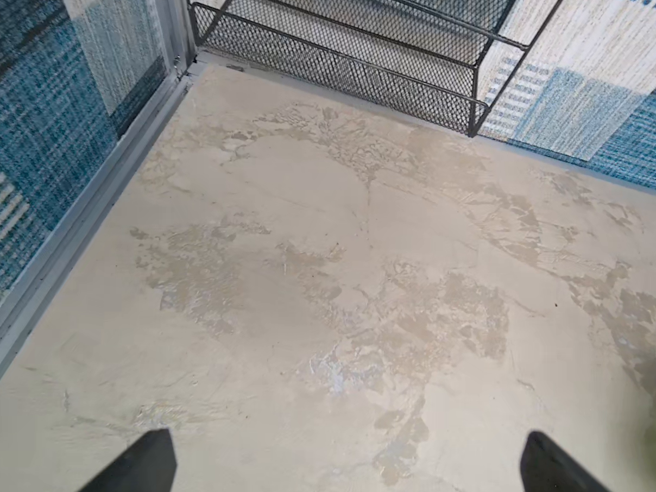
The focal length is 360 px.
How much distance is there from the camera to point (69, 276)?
0.34m

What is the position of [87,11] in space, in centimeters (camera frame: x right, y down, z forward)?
(-24.6, -22.6, 38.9)

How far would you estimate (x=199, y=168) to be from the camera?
1.406 feet

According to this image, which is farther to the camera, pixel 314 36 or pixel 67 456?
pixel 314 36

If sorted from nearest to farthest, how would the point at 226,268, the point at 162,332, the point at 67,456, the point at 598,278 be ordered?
1. the point at 67,456
2. the point at 162,332
3. the point at 226,268
4. the point at 598,278

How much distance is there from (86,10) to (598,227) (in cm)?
65.0

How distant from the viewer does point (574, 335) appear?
1.270 feet

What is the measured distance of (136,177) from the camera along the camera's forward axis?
0.41m

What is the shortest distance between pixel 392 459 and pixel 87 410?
246mm

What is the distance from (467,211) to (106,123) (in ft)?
1.51

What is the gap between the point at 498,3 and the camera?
1.365 feet

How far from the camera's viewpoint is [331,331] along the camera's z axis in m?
0.35

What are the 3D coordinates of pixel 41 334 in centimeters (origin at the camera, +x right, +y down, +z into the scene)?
(-23.9, 6.9, 31.8)

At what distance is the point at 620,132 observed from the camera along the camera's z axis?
511 mm

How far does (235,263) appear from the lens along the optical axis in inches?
14.74

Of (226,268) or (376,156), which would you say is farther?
(376,156)

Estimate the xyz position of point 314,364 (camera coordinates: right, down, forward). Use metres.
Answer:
(-0.012, 0.101, 0.335)

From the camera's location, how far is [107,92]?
17.67 inches

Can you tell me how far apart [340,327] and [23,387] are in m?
0.26

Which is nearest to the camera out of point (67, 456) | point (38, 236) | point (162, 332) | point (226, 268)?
point (67, 456)

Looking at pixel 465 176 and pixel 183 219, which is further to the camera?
pixel 465 176

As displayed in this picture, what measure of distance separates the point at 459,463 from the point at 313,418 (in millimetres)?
131

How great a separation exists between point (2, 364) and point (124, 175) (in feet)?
0.65
